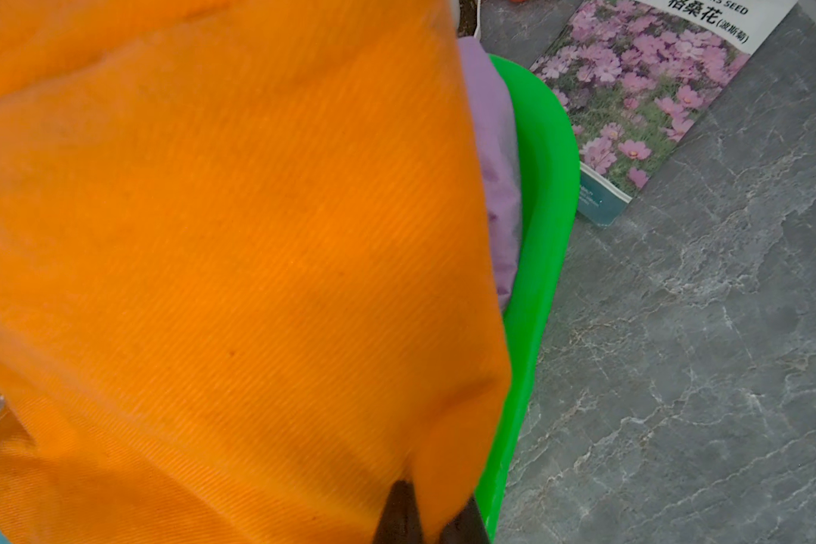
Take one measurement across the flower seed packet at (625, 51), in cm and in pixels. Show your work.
Physical size ≈ 10.7 cm
Opposite edges: (577, 11), (700, 113)
Apparent size = sqrt((700 - 577)^2 + (113 - 11)^2) = 160 px
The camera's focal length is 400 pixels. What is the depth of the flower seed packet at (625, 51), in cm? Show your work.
Depth = focal length * physical size / apparent size = 400 * 10.7 / 160 = 26.8 cm
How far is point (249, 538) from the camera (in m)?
0.10
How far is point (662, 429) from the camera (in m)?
0.23
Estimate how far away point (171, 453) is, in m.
0.09
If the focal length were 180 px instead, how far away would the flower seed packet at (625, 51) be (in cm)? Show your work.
Depth = focal length * physical size / apparent size = 180 * 10.7 / 160 = 12.0 cm
